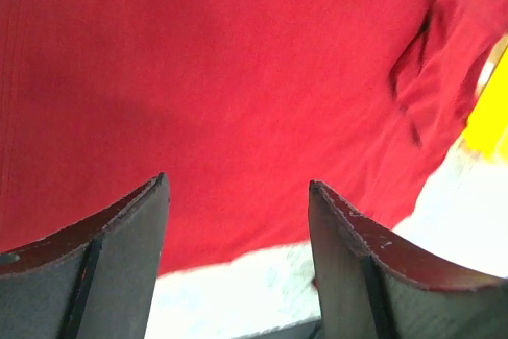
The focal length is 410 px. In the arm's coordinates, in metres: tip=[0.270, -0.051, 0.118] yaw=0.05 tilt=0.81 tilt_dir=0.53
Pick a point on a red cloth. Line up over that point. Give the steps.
Red cloth: pixel (247, 42)
Going straight down, the gripper lands at: (106, 94)
Error right in the image ≈ 0.099 m
Error up in the image ≈ 0.008 m
Image right, in the arm's axes = (cos(yaw), sin(yaw)) = (cos(0.05), sin(0.05)) = (0.999, 0.050)
Image up, in the arm's axes = (-sin(yaw), cos(yaw)) = (-0.050, 0.999)
Move = error right × image right + error up × image up = 0.099 × (0.999, 0.050) + 0.008 × (-0.050, 0.999) = (0.099, 0.013) m
Target = tip + move = (0.270, -0.051) + (0.099, 0.013) = (0.369, -0.038) m
Distance to move = √(0.099² + 0.013²) = 0.100 m
Lined up already (within 0.02 m)? 0.100 ≥ 0.02, so no
